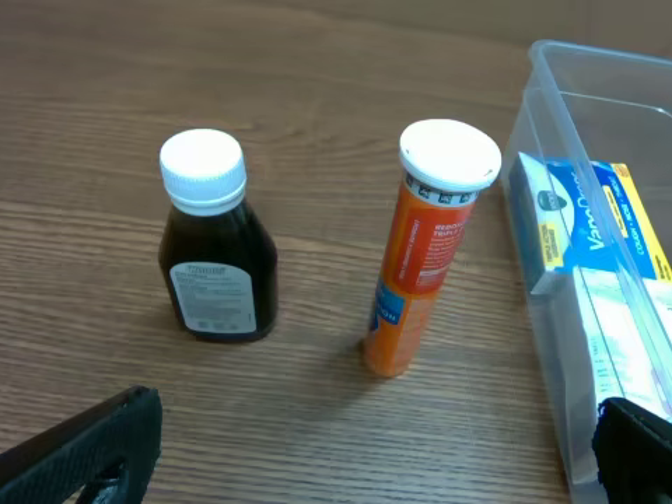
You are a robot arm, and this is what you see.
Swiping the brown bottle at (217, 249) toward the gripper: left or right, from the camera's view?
right
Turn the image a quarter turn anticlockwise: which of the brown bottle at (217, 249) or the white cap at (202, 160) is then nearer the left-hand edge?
the white cap
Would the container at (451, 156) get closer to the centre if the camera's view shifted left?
no
